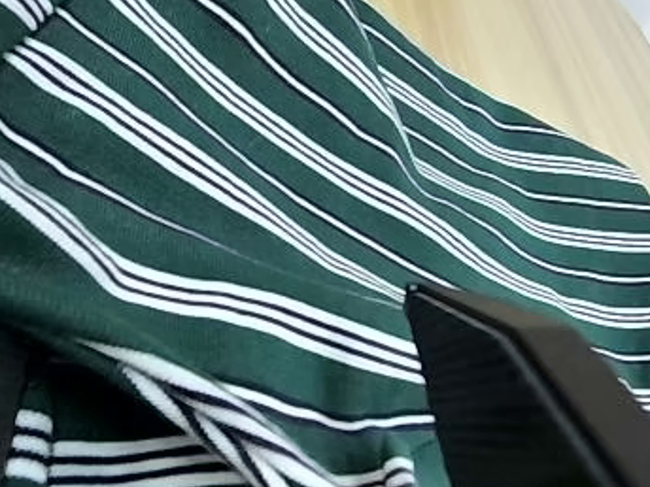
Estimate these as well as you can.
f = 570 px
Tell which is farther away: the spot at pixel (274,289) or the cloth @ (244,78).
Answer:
cloth @ (244,78)
